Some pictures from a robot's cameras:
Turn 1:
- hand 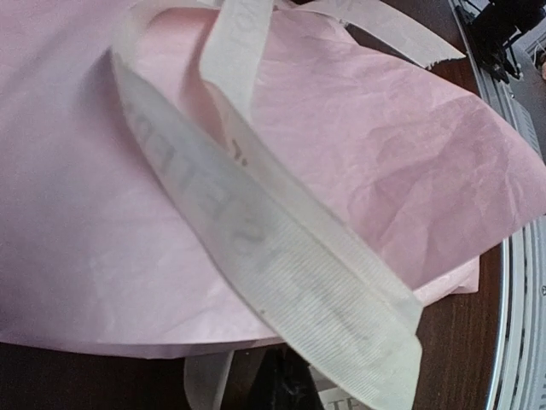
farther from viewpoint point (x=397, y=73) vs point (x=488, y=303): point (x=488, y=303)
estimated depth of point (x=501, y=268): 7.6 inches
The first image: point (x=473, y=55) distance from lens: 12.2 inches
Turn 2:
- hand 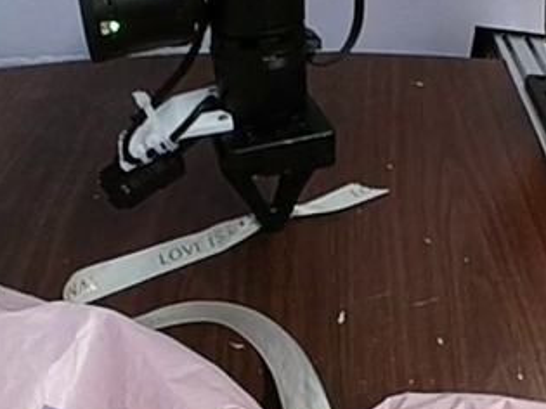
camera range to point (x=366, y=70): 23.8 inches
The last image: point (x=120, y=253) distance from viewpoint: 16.7 inches
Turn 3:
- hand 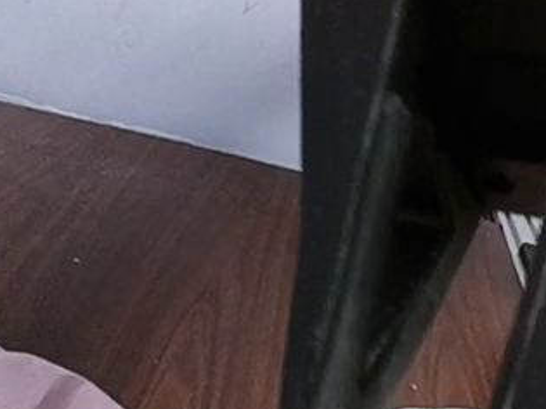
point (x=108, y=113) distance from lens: 28.3 inches
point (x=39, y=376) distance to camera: 9.6 inches
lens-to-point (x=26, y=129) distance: 24.2 inches
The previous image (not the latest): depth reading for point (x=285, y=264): 15.9 inches
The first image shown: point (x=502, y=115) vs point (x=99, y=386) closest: point (x=99, y=386)
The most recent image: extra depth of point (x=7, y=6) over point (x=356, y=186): 23.6 inches
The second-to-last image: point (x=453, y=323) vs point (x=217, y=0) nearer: point (x=217, y=0)
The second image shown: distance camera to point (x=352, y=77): 23.4 inches
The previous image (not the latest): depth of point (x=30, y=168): 20.3 inches
